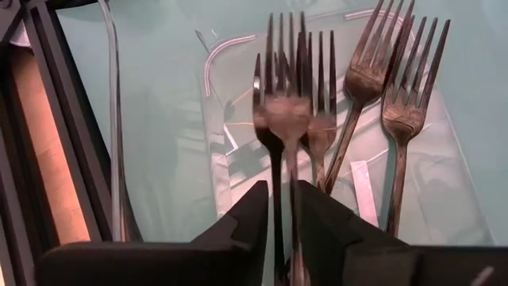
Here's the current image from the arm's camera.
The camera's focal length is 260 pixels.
The fork at 405,112 lies to the gripper's right.
The camera is separated from the fork at 405,112 by 156 millimetres.
